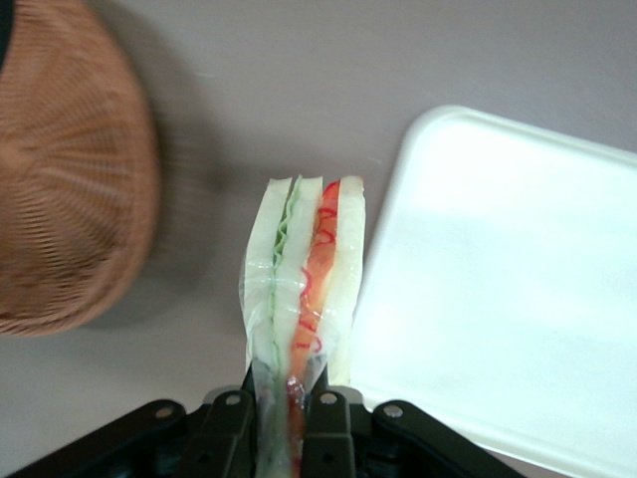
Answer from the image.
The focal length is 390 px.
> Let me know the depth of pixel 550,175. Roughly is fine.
283mm
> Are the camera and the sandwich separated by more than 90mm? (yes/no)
yes
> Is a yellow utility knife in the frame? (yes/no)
no
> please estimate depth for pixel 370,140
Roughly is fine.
296mm
